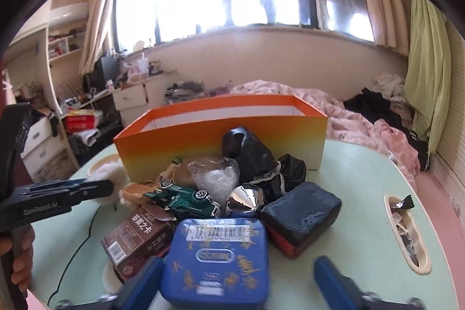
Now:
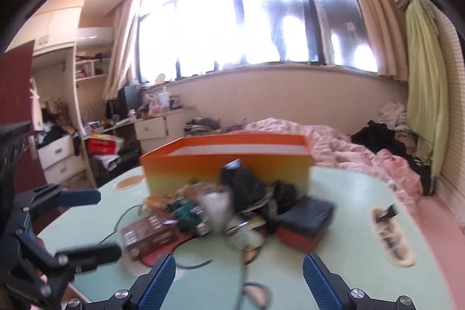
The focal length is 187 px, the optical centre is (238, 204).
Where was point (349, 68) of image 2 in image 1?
[344, 34]
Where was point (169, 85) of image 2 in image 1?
[148, 51]
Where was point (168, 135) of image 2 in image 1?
[148, 102]
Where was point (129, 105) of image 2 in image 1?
[107, 76]
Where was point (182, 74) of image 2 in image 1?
[162, 39]
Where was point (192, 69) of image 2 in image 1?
[173, 33]
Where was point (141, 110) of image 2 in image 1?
[119, 80]
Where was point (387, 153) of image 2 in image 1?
[385, 124]
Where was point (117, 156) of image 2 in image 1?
[96, 130]
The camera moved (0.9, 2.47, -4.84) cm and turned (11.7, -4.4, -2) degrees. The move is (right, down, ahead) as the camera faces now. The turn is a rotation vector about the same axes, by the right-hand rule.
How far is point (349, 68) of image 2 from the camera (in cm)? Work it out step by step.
Same point in image 1: (344, 34)
Lens distortion: too large to triangulate
Depth: about 90.1 cm
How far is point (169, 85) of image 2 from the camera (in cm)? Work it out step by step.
Same point in image 1: (148, 51)
Lens distortion: too large to triangulate
Depth: about 148.6 cm
